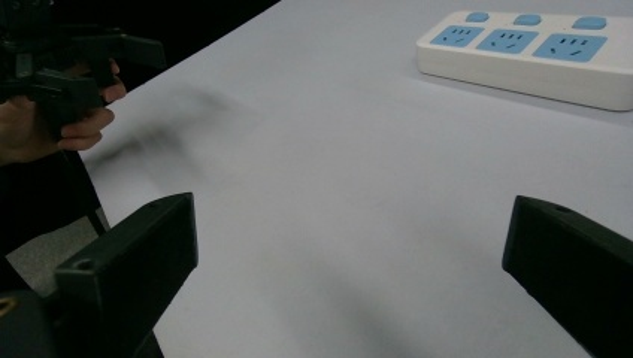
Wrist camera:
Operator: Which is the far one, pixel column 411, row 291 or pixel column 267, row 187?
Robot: pixel column 267, row 187
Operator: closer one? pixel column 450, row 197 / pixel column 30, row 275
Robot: pixel column 450, row 197
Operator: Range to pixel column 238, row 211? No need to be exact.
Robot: 26 centimetres
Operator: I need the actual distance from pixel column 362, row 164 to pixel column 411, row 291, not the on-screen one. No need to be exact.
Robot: 11 centimetres
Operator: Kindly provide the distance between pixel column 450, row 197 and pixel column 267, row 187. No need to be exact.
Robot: 14 centimetres
